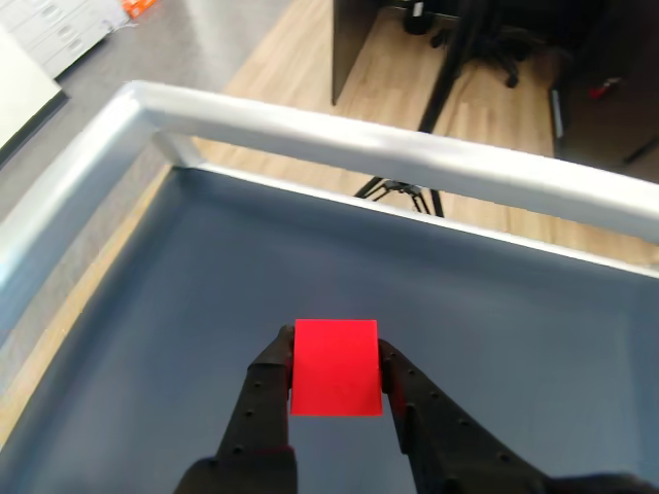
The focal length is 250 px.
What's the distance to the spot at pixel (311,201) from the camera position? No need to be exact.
Depth: 0.30 m.

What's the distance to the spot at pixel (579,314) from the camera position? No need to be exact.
Depth: 0.25 m.

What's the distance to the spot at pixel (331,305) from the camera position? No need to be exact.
Depth: 0.25 m.

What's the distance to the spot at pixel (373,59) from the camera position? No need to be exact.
Depth: 1.36 m.

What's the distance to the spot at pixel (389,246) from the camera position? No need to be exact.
Depth: 0.28 m.

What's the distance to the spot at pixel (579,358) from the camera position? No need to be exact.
Depth: 0.24 m.

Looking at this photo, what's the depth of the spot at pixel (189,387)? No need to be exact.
0.22 m.

